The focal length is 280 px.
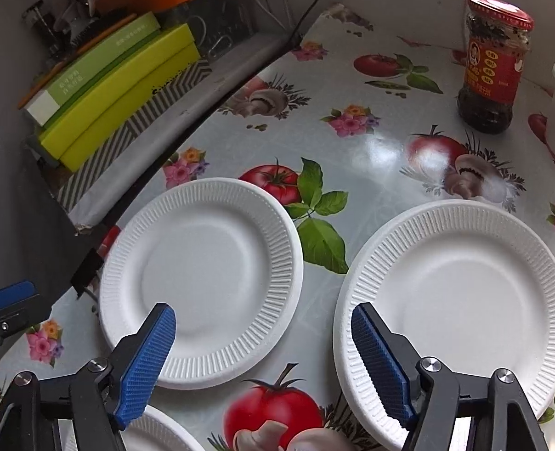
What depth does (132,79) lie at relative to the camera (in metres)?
0.322

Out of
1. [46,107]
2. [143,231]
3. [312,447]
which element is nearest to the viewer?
[312,447]

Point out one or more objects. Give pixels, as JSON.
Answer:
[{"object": "red-lidded sauce jar", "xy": [491, 67]}]

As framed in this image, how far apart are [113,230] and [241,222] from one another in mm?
154

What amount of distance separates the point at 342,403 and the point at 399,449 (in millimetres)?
49

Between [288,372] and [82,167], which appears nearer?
[288,372]

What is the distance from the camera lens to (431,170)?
0.217m

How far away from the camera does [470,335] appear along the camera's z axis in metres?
0.145

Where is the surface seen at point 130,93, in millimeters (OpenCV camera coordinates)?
(-205, -190, 329)

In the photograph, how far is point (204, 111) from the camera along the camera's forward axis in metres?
0.389

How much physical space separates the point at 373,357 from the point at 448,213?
139 millimetres

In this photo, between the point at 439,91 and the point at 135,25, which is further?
the point at 135,25

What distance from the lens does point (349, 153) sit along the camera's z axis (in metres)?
0.247

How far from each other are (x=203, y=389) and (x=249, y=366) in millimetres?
44

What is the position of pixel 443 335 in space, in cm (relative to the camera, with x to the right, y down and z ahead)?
(10.9, 7.0, 15.1)

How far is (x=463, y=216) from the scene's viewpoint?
0.174 m

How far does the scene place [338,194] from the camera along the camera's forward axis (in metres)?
0.226

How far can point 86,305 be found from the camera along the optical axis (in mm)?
233
